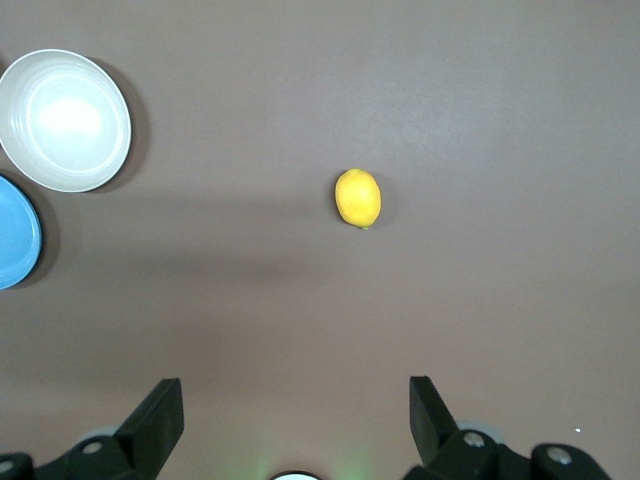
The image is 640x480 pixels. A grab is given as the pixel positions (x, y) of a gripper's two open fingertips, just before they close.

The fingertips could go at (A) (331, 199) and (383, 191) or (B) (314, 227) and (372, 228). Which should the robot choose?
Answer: A

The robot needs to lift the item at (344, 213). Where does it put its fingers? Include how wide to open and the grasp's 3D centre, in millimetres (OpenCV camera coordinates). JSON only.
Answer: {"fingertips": [[328, 198], [386, 197]], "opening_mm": 83, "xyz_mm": [51, -63, 563]}

